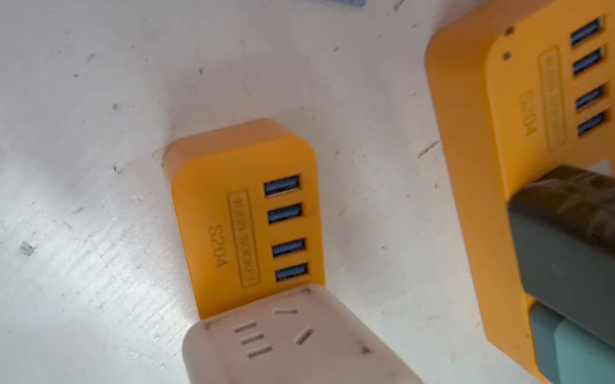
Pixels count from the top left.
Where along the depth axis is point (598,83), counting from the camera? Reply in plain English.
Around 7.1 inches.
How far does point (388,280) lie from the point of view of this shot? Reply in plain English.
Close to 8.2 inches.
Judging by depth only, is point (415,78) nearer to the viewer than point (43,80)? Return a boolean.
False
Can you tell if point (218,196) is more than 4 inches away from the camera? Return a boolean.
True
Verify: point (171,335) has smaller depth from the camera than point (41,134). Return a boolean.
False
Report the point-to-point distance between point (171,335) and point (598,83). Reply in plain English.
I'd say 7.2 inches.
